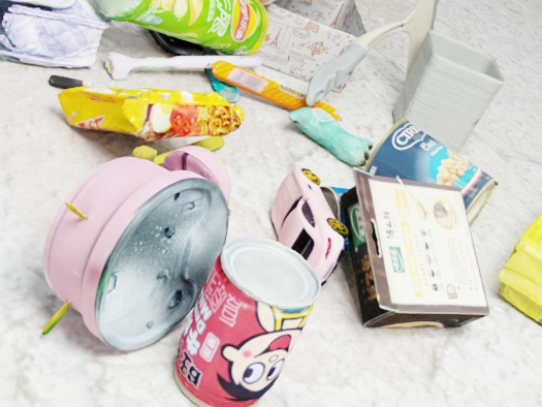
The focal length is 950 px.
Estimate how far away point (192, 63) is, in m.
0.964
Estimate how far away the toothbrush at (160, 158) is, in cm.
78.9
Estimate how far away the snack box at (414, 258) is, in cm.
75.6
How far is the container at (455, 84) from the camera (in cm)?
110.4
